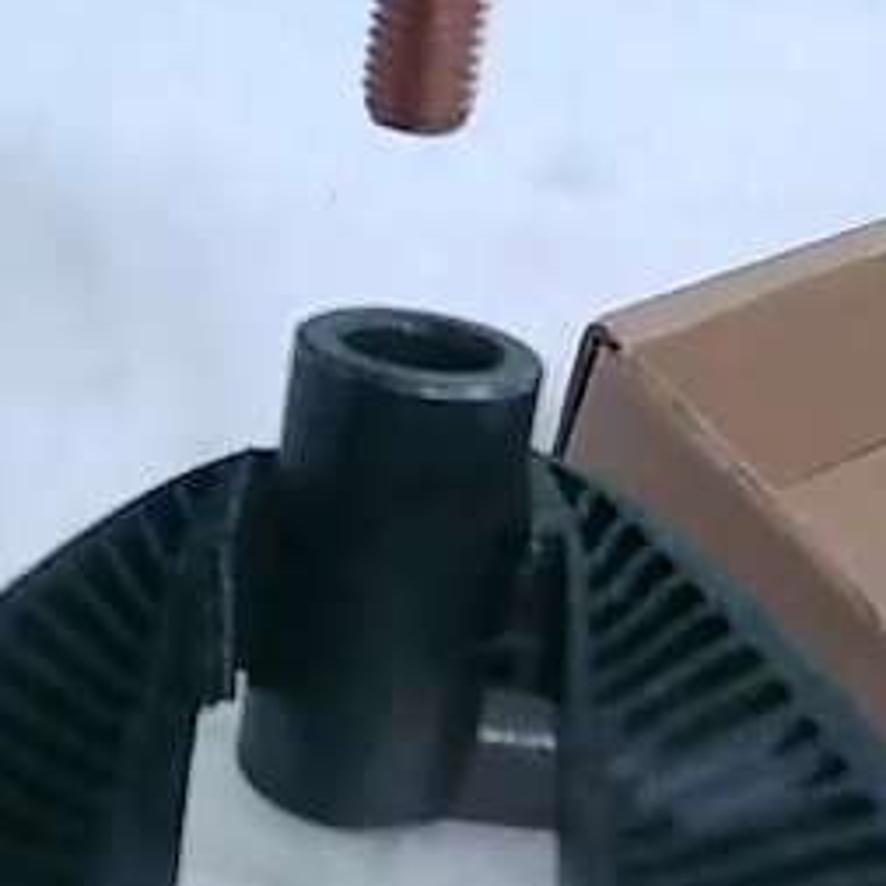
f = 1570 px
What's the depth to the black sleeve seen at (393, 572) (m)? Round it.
0.12 m

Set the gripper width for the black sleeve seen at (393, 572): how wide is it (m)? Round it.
0.02 m

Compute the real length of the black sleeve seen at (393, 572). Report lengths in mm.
41 mm

